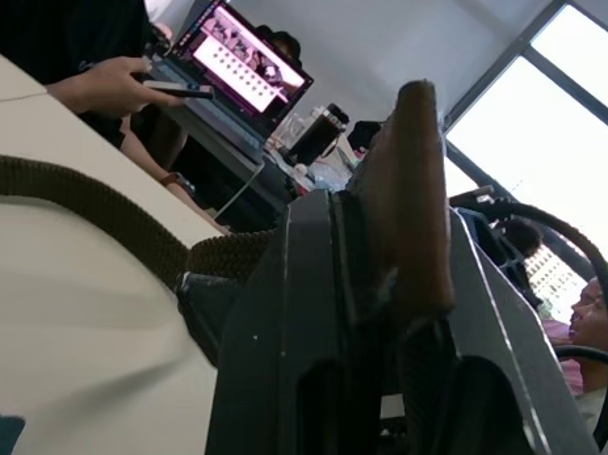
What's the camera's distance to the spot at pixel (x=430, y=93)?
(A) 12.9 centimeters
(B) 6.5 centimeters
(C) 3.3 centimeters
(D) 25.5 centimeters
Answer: (B)
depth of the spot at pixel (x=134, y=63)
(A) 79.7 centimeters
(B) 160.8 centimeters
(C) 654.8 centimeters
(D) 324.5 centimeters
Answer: (A)
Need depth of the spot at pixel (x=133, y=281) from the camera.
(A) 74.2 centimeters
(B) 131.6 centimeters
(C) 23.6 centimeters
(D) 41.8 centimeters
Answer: (D)
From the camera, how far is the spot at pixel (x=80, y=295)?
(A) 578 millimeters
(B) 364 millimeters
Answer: (B)
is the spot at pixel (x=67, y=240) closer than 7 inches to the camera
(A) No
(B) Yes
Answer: (A)
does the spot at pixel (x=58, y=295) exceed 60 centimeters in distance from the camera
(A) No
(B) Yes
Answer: (A)
